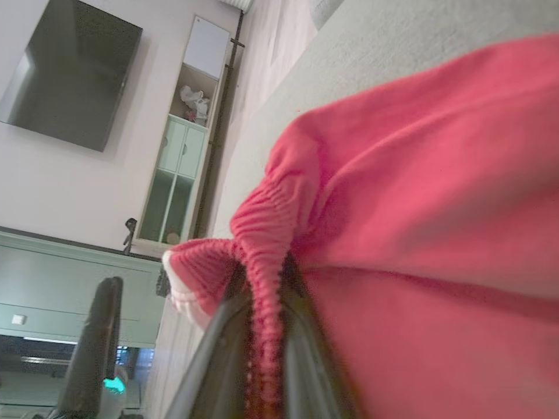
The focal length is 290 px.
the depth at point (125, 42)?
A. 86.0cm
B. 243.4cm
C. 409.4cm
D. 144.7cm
B
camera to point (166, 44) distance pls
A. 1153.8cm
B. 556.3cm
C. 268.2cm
C
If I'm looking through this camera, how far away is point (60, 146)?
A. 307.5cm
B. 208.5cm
B
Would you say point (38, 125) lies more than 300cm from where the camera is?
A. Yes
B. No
B
